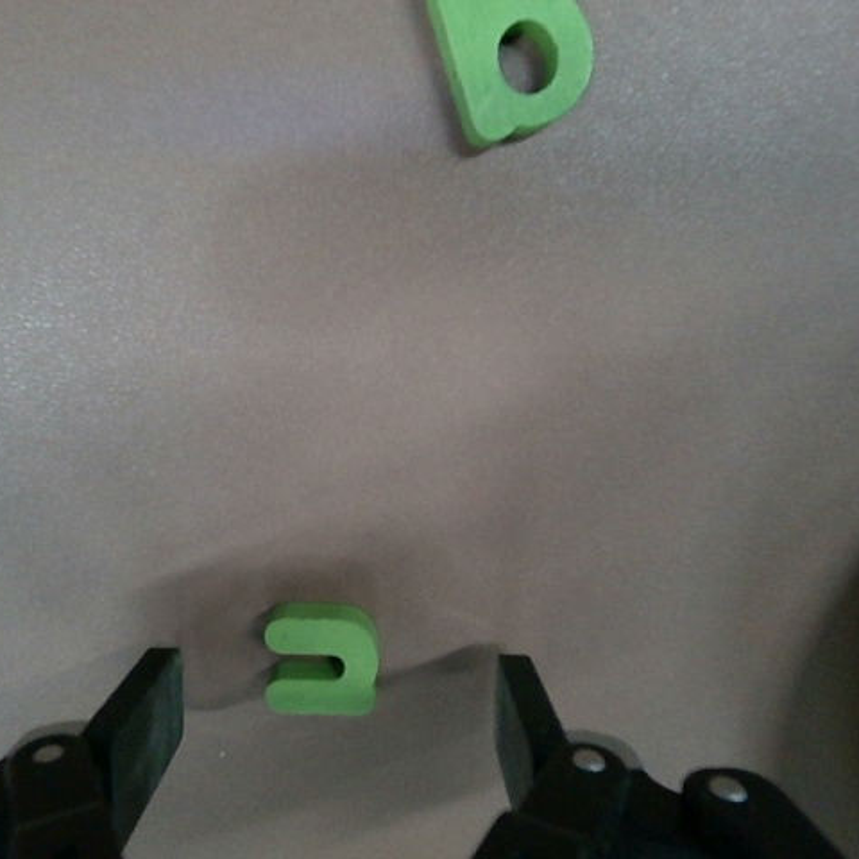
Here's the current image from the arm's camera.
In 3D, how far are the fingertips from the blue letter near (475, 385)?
blue letter not visible
